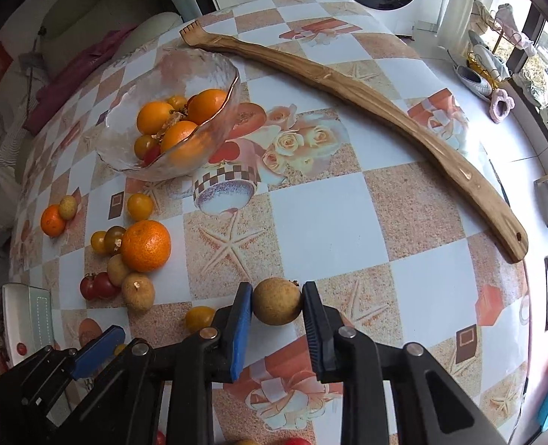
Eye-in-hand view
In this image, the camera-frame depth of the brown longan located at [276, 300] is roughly 10.6 centimeters.
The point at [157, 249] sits 13.5 centimeters from the camera.
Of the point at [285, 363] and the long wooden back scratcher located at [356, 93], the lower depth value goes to the point at [285, 363].
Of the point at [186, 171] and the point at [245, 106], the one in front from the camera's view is the point at [186, 171].
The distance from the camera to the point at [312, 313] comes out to 9.1 centimeters.
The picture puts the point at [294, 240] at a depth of 14.3 centimeters.
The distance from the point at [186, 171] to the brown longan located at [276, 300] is 10.9 centimeters.
